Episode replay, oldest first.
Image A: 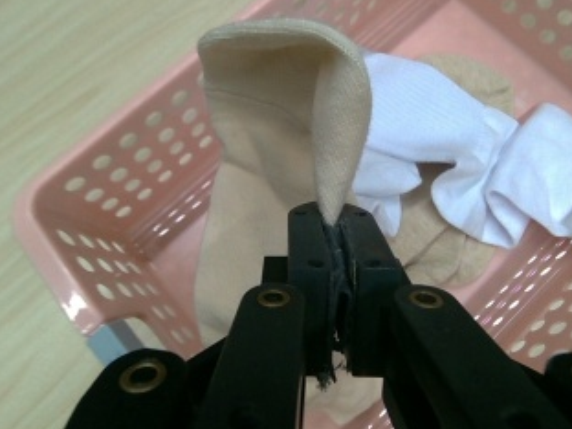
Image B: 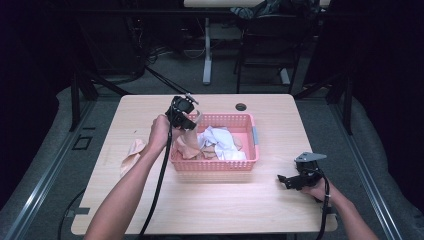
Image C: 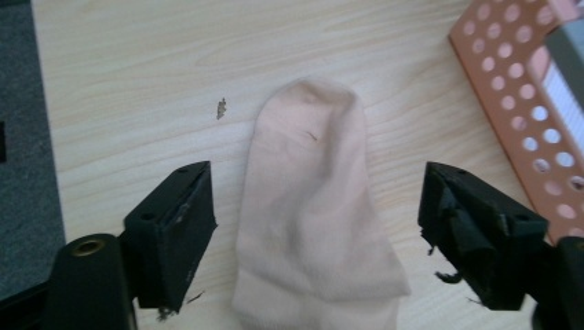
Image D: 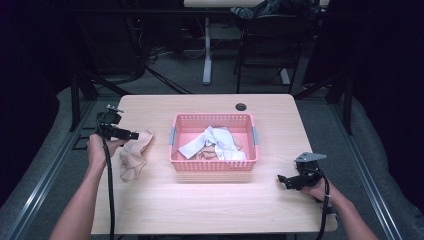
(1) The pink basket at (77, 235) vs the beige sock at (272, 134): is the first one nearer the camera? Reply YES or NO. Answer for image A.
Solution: NO
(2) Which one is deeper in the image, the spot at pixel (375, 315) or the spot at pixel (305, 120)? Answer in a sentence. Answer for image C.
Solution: The spot at pixel (305, 120), it's more distant.
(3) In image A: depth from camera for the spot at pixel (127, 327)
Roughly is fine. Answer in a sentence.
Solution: I'd say 161 millimetres.
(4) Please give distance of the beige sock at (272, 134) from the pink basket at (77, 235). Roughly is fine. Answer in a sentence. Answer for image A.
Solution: That's roughly 105 millimetres.
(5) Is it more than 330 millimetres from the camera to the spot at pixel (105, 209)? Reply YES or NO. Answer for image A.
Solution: NO
